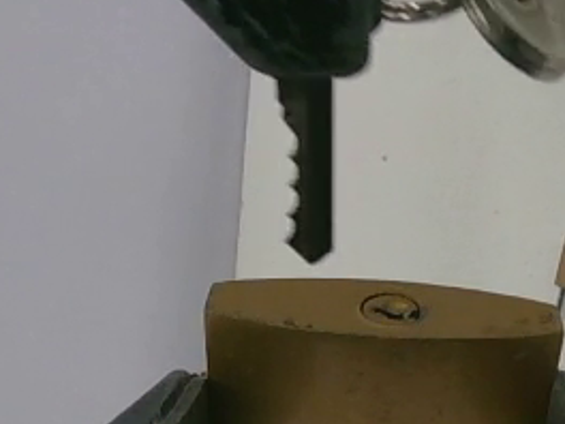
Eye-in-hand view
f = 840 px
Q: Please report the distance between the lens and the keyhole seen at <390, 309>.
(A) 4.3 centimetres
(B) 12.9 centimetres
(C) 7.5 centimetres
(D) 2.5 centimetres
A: (B) 12.9 centimetres
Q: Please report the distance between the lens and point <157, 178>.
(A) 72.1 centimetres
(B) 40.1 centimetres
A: (A) 72.1 centimetres
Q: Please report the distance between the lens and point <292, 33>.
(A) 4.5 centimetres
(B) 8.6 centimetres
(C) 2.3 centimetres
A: (B) 8.6 centimetres
